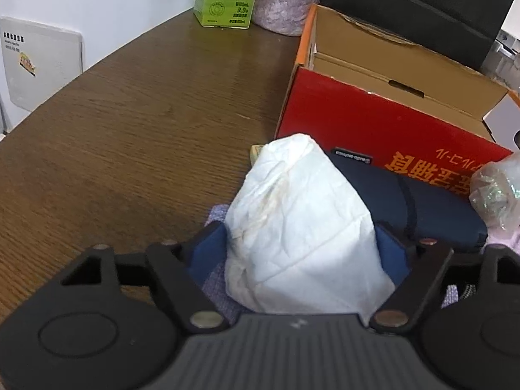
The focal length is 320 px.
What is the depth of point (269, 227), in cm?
13.9
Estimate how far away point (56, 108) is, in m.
0.20
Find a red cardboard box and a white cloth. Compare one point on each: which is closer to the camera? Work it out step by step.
Red cardboard box: at (383, 100), depth ≈ 20.0 cm
White cloth: at (301, 249), depth ≈ 13.1 cm
Depths: 13.1 < 20.0
Answer: white cloth
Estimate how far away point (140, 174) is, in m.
0.18
